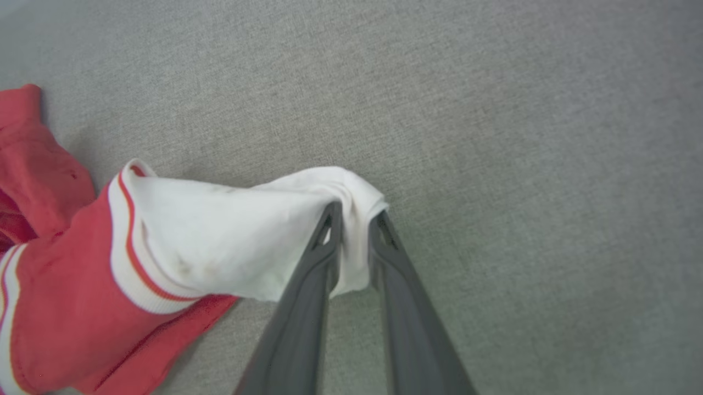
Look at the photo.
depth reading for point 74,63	7.6 in
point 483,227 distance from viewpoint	5.0 in
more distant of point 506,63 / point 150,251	point 506,63
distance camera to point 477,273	4.9 in
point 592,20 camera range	5.4 in
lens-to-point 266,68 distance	6.3 in
